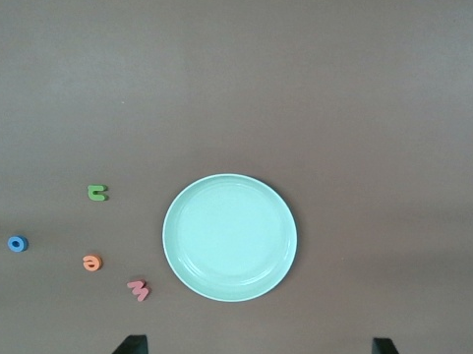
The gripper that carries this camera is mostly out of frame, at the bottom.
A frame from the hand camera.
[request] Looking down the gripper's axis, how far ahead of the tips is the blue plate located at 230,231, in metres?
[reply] The remaining forward travel before the fingers are even with the blue plate located at 230,231 is 0.421 metres.
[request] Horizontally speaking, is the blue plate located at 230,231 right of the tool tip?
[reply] no
